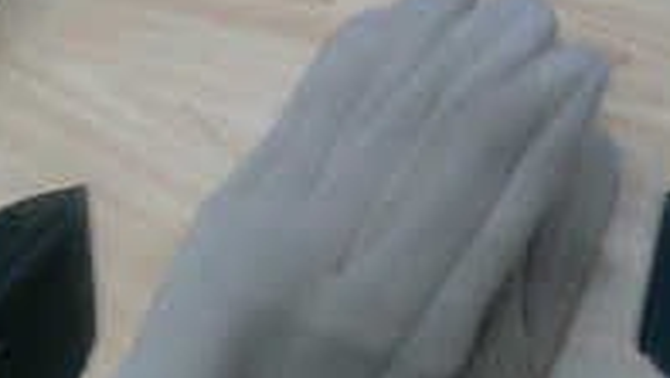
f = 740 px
Prompt: Does pixel (x=253, y=83) sit beyond the 20 in mark from the camera? Answer yes or no.
Response: No.

Prompt: Which is further off, pixel (x=18, y=144) or pixel (x=25, y=355)?
Response: Pixel (x=18, y=144).

Prompt: How far do you reckon pixel (x=25, y=355) is from pixel (x=215, y=349)?
Response: 3.3 in.

Prompt: What is the Euclidean distance between pixel (x=32, y=120) and pixel (x=253, y=83)?
Response: 3.4 in.

Prompt: Can you tell me which is farther away, pixel (x=93, y=15) or pixel (x=141, y=165)?
Response: Pixel (x=93, y=15).

